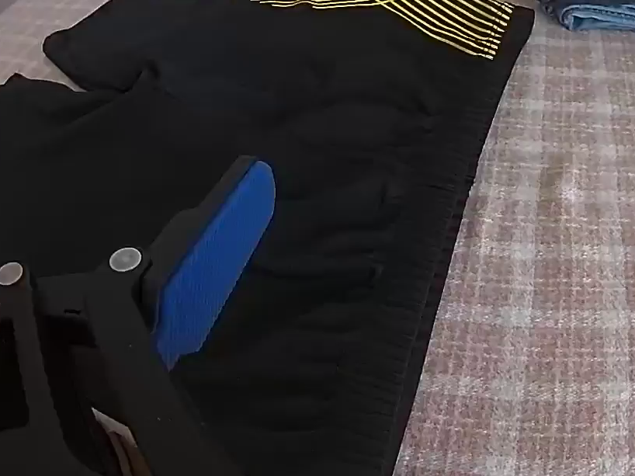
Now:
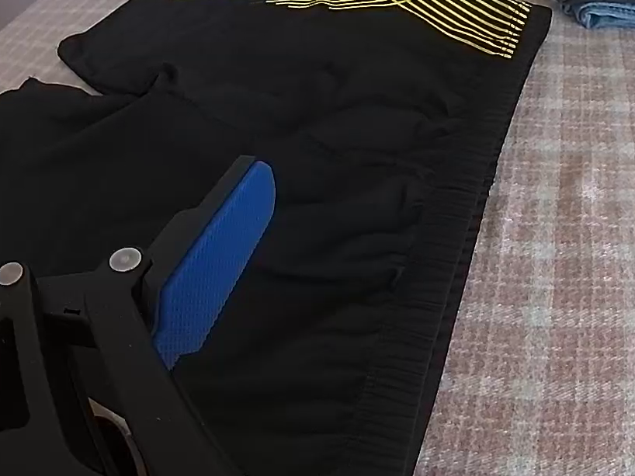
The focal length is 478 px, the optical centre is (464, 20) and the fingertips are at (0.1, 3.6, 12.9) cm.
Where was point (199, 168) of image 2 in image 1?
[185, 163]
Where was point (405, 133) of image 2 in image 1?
[386, 131]
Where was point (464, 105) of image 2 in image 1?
[445, 104]
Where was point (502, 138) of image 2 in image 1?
[483, 138]
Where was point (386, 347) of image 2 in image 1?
[365, 344]
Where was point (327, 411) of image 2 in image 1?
[306, 407]
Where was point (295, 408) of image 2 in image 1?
[274, 404]
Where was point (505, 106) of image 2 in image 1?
[487, 106]
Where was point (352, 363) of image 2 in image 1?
[330, 359]
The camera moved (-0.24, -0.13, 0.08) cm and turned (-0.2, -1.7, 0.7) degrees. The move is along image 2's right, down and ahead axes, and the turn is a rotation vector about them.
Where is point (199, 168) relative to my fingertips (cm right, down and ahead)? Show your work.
Match in image 1: (185, 163)
Lens distortion: too large to triangulate
Depth by eye ≈ 26.4 cm
Right of the camera ≈ -17.1 cm
Down from the camera ≈ 9.5 cm
Offset = (right, down, depth) - fingertips = (-17.1, 9.5, 26.4) - (0.1, 3.6, 12.9) = (-17.2, 5.9, 13.5) cm
Is that point where the fingertips would close? no
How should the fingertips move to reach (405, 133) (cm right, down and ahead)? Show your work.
Match in image 1: (386, 131)
Lens distortion: small
With the camera's turn undone = (386, 131) rotated by (0.2, 1.7, -0.7) degrees = (402, 130)
Parallax in x = 402 - 405 = -3 px, too small to triangulate
Depth by eye ≈ 29.1 cm
Right of the camera ≈ -3.7 cm
Down from the camera ≈ 7.1 cm
Offset = (right, down, depth) - fingertips = (-3.7, 7.1, 29.1) - (0.1, 3.6, 12.9) = (-3.8, 3.5, 16.2) cm
Is that point where the fingertips would close? no
